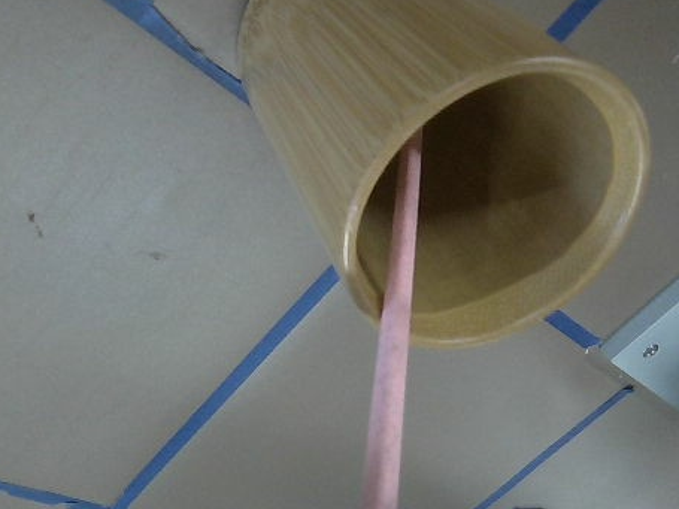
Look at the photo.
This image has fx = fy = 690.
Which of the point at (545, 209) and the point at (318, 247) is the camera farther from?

point at (318, 247)

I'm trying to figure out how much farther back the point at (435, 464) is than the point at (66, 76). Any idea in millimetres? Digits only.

207

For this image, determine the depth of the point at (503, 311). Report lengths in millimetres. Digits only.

199

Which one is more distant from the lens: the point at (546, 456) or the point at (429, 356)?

point at (546, 456)

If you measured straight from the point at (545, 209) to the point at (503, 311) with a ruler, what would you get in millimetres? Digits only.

34

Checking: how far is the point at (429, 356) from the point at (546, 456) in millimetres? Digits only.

161

